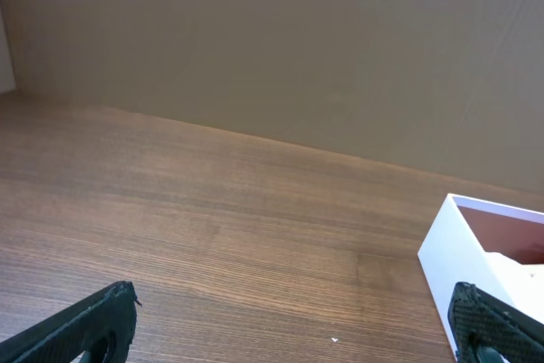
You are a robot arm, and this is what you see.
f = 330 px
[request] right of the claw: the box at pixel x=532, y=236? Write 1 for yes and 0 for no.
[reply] 1
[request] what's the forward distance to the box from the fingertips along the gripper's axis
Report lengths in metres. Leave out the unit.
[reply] 0.240
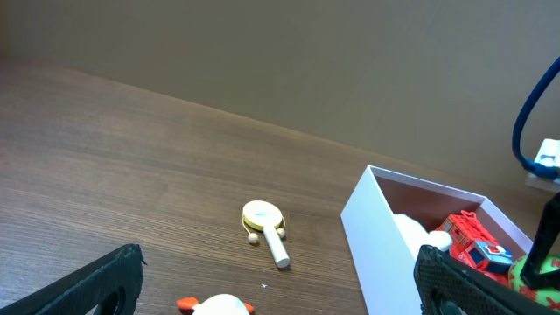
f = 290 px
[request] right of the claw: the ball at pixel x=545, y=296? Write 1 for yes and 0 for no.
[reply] 1
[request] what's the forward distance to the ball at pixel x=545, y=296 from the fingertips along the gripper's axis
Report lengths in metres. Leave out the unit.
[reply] 0.105
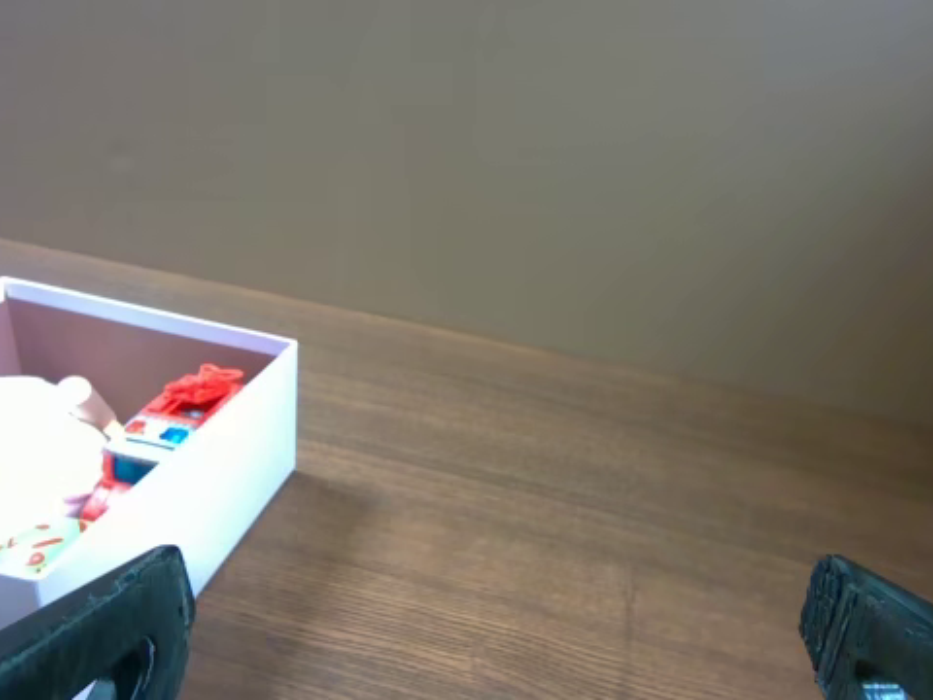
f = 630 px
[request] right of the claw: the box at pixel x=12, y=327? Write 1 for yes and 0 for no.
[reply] 0
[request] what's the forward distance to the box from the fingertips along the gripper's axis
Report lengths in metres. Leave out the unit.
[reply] 0.281
